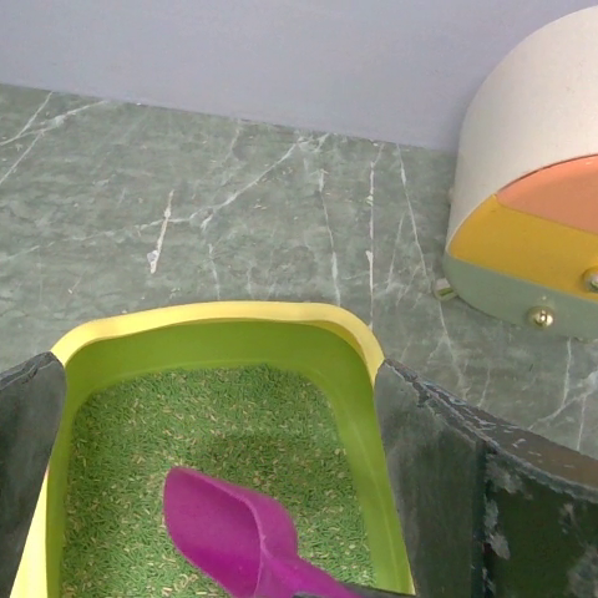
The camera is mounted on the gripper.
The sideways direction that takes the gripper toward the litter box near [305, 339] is right.
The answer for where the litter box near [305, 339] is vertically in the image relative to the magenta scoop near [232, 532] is up.
